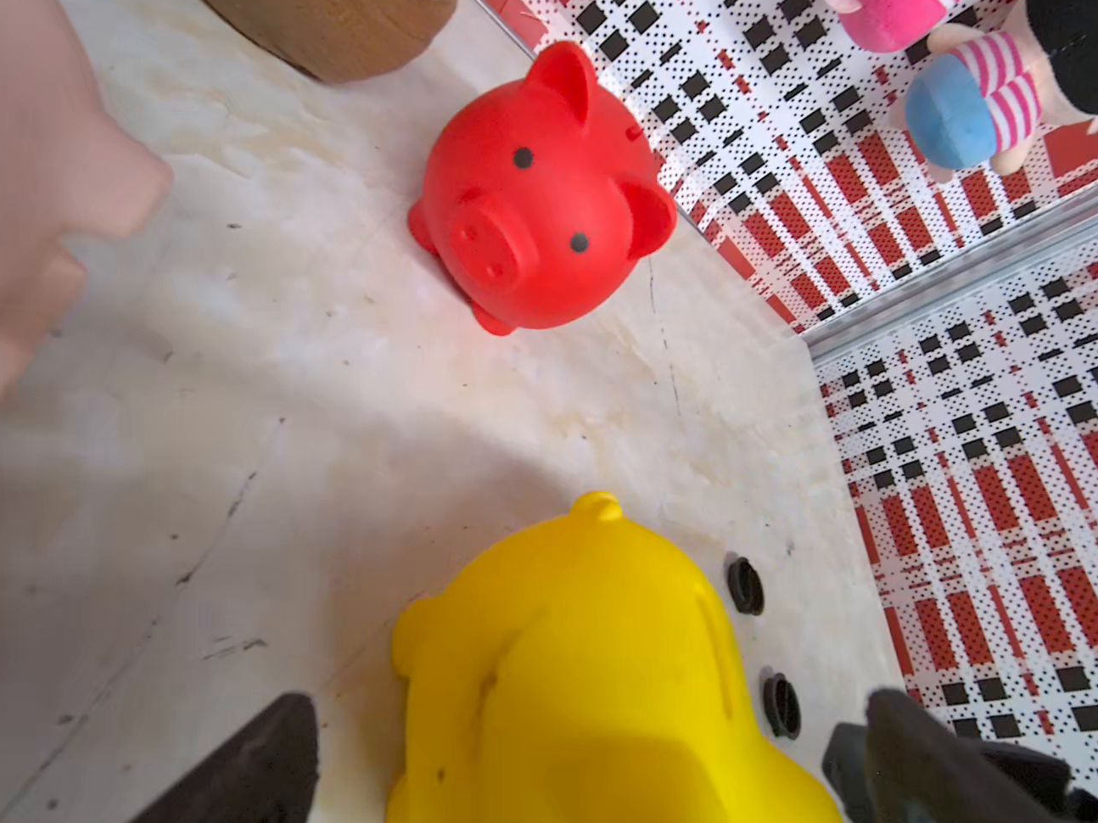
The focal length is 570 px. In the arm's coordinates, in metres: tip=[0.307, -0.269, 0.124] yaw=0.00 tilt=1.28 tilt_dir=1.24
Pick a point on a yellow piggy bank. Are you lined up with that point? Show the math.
Yellow piggy bank: pixel (598, 787)
Where the gripper would land if it went straight down: (274, 782)
Error right in the image ≈ 0.029 m
Error up in the image ≈ -0.005 m
Image right, in the arm's axes = (cos(yaw), sin(yaw)) = (cos(0.00), sin(0.00)) = (1.000, 0.000)
Image up, in the arm's axes = (-sin(yaw), cos(yaw)) = (0.000, 1.000)
Move = error right · image right + error up · image up = 0.029 · (1.000, 0.000) + (-0.005) · (0.000, 1.000) = (0.029, -0.005) m
New position = tip + move = (0.307, -0.269) + (0.029, -0.005) = (0.336, -0.274) m
Length of the move = √(0.029² + (-0.005)²) = 0.029 m
Lined up (within 0.02 m)? 0.029 ≥ 0.02, so no
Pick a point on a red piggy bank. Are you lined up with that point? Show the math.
Red piggy bank: pixel (541, 210)
Where the gripper would land if it went straight down: (274, 782)
Error right in the image ≈ 0.010 m
Error up in the image ≈ 0.175 m
Image right, in the arm's axes = (cos(yaw), sin(yaw)) = (cos(0.00), sin(0.00)) = (1.000, 0.000)
Image up, in the arm's axes = (-sin(yaw), cos(yaw)) = (0.000, 1.000)
Move = error right · image right + error up · image up = 0.010 · (1.000, 0.000) + 0.175 · (0.000, 1.000) = (0.010, 0.175) m
New position = tip + move = (0.307, -0.269) + (0.010, 0.175) = (0.317, -0.094) m
Length of the move = √(0.010² + 0.175²) = 0.175 m
Lined up (within 0.02 m)? 0.175 ≥ 0.02, so no
